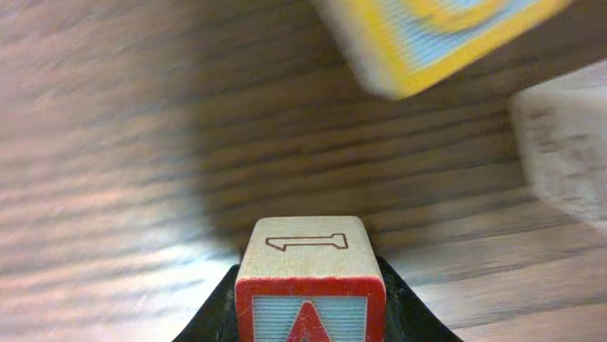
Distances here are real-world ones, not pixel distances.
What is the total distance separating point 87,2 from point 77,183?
47 mm

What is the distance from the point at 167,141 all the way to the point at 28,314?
74mm

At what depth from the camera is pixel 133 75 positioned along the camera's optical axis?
85 mm

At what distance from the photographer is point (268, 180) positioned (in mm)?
92

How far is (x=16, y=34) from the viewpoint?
83 millimetres

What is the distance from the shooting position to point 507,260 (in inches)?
3.81

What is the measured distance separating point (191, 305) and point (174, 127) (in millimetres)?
54

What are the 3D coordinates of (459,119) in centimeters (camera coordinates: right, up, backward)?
(3.9, 1.3, -8.6)

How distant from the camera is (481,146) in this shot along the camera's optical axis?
8.8 cm

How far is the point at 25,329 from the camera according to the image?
0.350 ft

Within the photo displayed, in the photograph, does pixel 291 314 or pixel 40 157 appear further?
pixel 40 157

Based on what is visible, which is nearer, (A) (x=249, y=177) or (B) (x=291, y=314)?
(B) (x=291, y=314)

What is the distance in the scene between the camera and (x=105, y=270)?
0.329 ft

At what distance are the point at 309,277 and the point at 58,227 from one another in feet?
0.26

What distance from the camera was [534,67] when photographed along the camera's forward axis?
83mm

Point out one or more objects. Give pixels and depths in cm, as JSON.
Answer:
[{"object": "yellow-and-blue block", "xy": [440, 21], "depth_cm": 5.2}, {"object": "green-edged block", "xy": [587, 147], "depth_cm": 6.6}]

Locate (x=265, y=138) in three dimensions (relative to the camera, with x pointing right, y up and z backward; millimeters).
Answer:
(-10, 8, -89)
